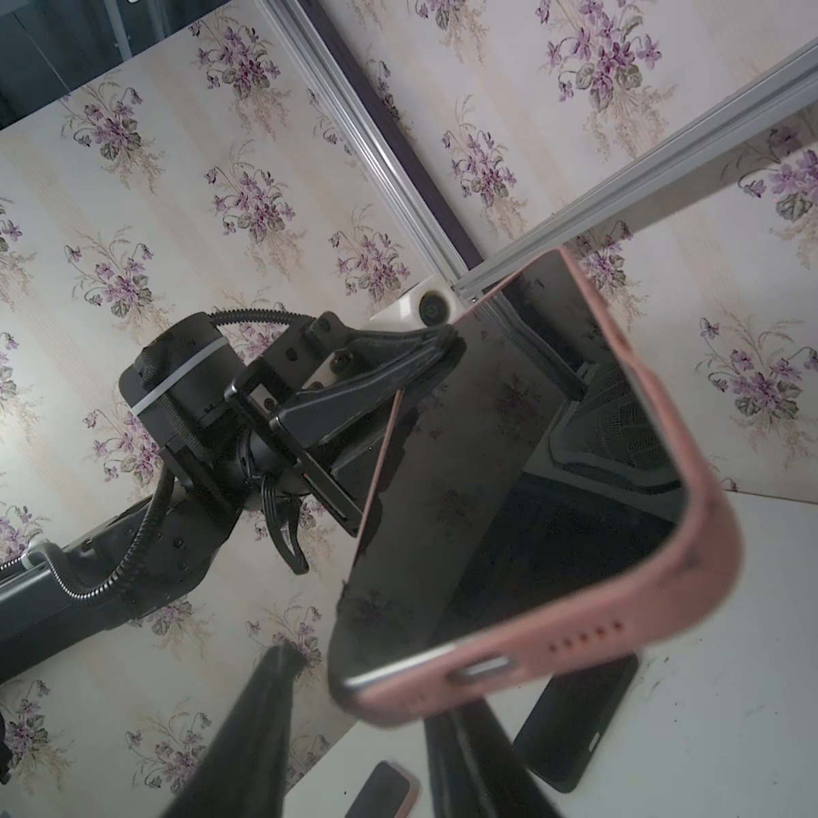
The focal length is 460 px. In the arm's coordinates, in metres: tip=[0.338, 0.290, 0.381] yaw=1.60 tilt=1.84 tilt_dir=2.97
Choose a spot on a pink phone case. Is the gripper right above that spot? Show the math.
Pink phone case: at (418, 694)
Spot straight below the gripper: (347, 667)
Error right in the image ≈ 0.015 m
Error up in the image ≈ -0.021 m
Image right, in the arm's axes = (cos(yaw), sin(yaw)) = (cos(1.60), sin(1.60)) = (-0.029, 1.000)
Image up, in the arm's axes = (-sin(yaw), cos(yaw)) = (-1.000, -0.029)
Move = error right × image right + error up × image up = 0.015 × (-0.029, 1.000) + (-0.021) × (-1.000, -0.029) = (0.021, 0.016) m
New position = tip + move = (0.338, 0.290) + (0.021, 0.016) = (0.359, 0.306) m
Distance to move = √(0.021² + 0.016²) = 0.026 m
Lined up (within 0.02 m)? 0.026 ≥ 0.02, so no
